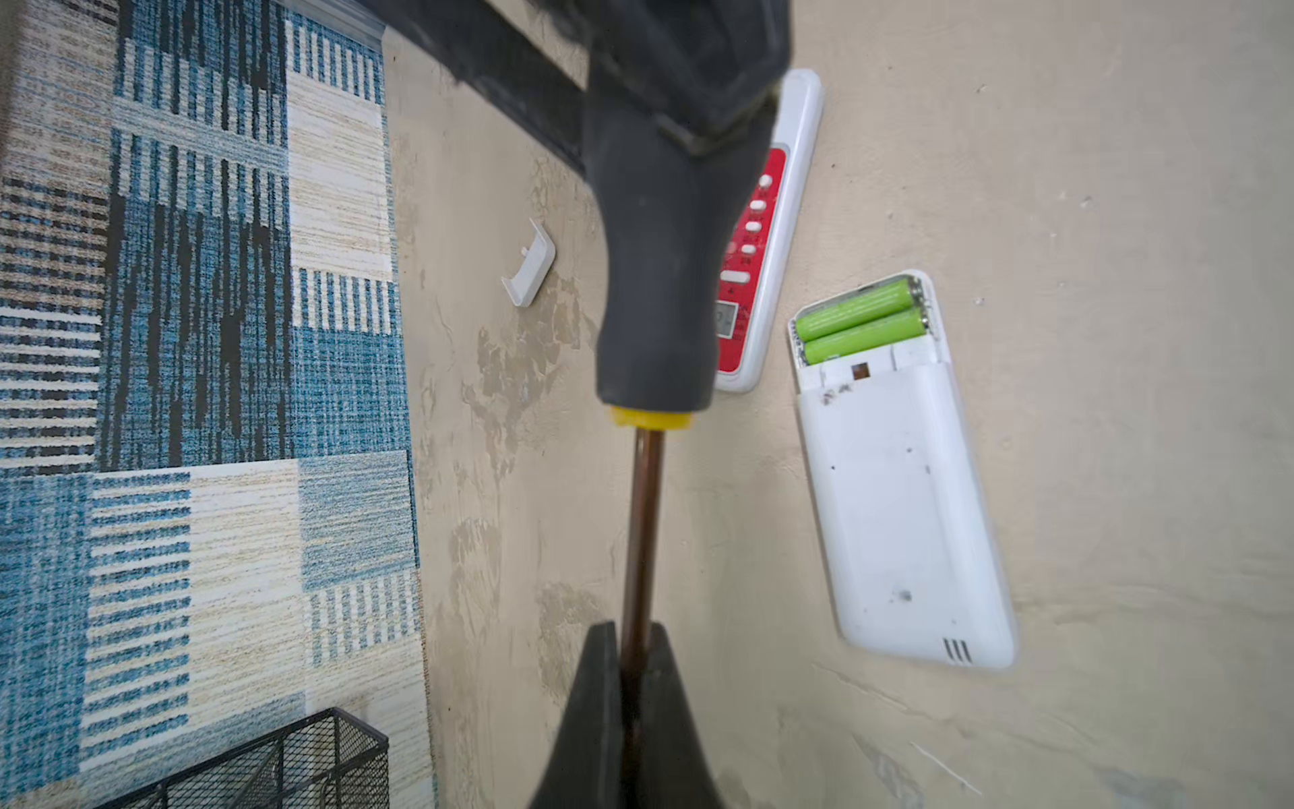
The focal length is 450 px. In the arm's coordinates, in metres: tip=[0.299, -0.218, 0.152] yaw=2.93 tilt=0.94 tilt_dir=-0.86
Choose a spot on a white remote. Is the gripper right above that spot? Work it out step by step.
White remote: pixel (904, 505)
Going straight down, the gripper lands at: (843, 540)
Error right in the picture ≈ 0.020 m
Error up in the picture ≈ 0.015 m
Picture right, in the arm's axes = (cos(yaw), sin(yaw)) = (cos(2.93), sin(2.93)) = (-0.978, 0.210)
Picture up, in the arm's axes = (-sin(yaw), cos(yaw)) = (-0.210, -0.978)
Move = error right * picture right + error up * picture up = 0.020 * (-0.978, 0.210) + 0.015 * (-0.210, -0.978) = (-0.023, -0.010) m
New position = tip + move = (0.299, -0.218) + (-0.023, -0.010) = (0.276, -0.228) m
Distance to move = sqrt((-0.023)^2 + (-0.010)^2) = 0.025 m
Lined up (within 0.02 m)? 0.025 >= 0.02, so no
